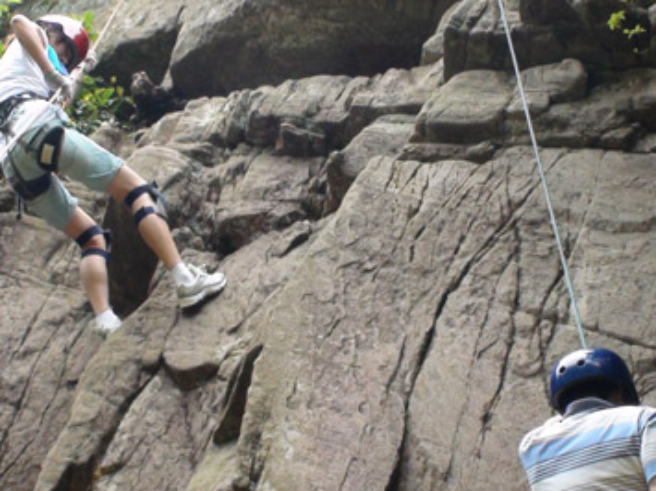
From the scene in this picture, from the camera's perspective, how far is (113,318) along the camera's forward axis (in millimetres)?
6821

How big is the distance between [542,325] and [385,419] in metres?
1.20

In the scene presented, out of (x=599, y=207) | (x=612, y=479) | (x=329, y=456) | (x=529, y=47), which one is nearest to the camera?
(x=612, y=479)

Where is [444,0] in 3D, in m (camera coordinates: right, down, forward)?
(1.25, -2.63, 8.29)

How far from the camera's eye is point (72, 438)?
590 centimetres

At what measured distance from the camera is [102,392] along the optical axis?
6.12 m

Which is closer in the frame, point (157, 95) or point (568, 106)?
point (568, 106)

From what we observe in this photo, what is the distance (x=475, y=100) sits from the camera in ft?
21.1

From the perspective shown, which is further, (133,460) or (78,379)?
(78,379)

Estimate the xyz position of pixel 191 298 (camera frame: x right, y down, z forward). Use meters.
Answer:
(-1.16, 0.45, 6.49)

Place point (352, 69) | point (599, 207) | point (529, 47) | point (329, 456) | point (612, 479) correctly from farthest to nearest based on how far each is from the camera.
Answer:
point (352, 69)
point (529, 47)
point (599, 207)
point (329, 456)
point (612, 479)

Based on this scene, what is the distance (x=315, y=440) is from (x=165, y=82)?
6824 mm

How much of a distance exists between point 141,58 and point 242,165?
3633 mm

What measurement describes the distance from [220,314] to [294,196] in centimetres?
160

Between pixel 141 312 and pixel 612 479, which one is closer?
pixel 612 479

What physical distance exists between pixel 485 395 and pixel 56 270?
487 centimetres

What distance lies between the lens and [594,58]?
21.5 feet

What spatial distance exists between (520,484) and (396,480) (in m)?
0.68

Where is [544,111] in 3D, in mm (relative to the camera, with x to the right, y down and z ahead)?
(1718, -1071, 6214)

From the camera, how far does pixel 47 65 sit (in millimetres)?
6679

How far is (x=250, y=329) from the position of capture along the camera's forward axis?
244 inches

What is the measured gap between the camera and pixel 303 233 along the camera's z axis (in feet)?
22.7

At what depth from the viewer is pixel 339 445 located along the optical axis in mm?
4586
